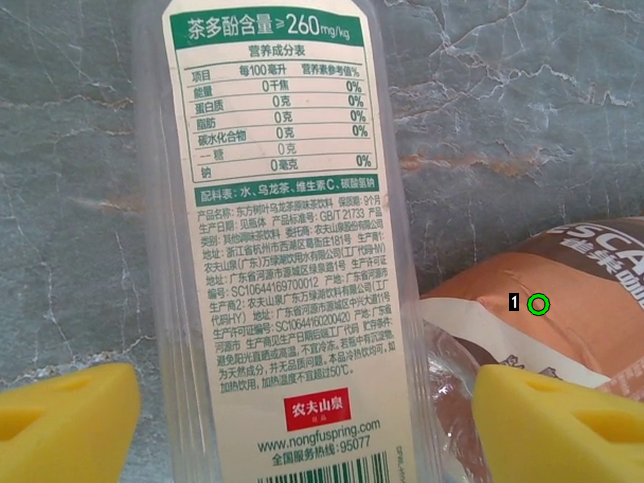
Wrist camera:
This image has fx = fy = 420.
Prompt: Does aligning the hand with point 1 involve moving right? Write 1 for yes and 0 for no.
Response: 1

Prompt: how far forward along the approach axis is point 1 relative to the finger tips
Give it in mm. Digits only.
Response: 21

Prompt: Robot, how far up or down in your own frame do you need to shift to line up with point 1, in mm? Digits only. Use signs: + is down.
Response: -7

